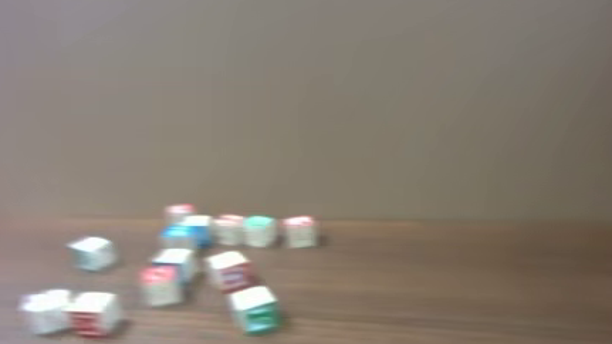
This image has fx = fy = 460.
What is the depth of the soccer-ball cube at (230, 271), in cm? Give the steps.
True size ≈ 4.2 cm
Edge pixels: (212, 277), (250, 265)
Apparent size = √((250 - 212)² + (277 - 265)²) = 40 px
Distance from the camera = focal length · true size / apparent size = 460 · 4.2 / 40 = 48.3 cm
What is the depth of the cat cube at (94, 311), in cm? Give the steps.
True size ≈ 4.2 cm
Edge pixels: (94, 292), (94, 336)
Apparent size = 336 - 292 = 44 px
Distance from the camera = focal length · true size / apparent size = 460 · 4.2 / 44 = 43.9 cm
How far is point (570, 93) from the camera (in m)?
0.529
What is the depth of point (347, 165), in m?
0.613
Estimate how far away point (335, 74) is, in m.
0.563
